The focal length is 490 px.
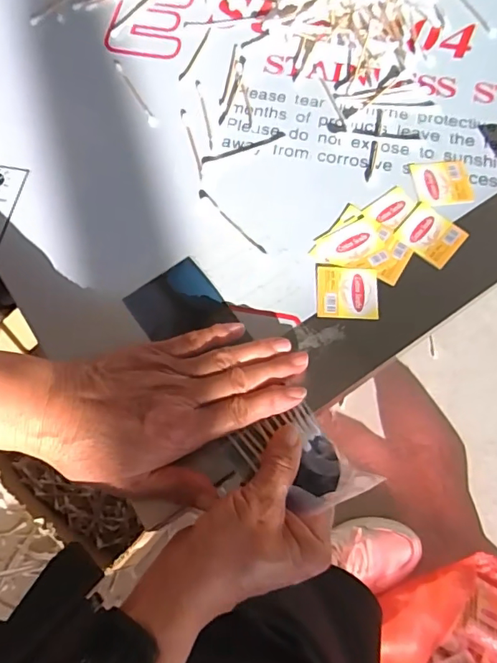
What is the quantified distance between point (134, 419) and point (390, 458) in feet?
1.910

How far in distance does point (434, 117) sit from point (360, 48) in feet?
0.297

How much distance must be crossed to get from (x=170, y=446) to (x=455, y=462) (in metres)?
0.625

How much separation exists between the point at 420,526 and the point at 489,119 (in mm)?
560

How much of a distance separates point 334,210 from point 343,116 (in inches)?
3.68

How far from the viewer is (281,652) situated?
0.999 feet

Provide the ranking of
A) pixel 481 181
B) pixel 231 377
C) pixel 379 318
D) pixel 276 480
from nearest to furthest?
pixel 276 480 < pixel 231 377 < pixel 379 318 < pixel 481 181

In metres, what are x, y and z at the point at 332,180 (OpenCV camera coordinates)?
(0.067, -0.121, 0.389)

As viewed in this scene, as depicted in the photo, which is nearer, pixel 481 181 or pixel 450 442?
pixel 481 181

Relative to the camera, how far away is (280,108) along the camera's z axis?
41.6cm

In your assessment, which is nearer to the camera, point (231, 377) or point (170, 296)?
point (231, 377)

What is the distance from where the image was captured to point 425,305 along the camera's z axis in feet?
1.150

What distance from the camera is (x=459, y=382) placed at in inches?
31.74

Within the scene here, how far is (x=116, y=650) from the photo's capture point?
22.7cm

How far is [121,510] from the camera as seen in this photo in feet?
2.202

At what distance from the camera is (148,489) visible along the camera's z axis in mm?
290

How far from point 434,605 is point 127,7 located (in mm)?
751

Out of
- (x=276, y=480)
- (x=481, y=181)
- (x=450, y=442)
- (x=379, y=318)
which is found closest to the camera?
(x=276, y=480)

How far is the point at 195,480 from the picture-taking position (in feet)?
0.965

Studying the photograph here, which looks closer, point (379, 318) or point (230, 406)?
point (230, 406)

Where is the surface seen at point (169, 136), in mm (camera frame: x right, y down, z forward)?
(-66, -163, 406)

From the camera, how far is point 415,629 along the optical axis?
1.939 feet

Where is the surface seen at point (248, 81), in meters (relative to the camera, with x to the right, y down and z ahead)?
(0.000, -0.217, 0.423)
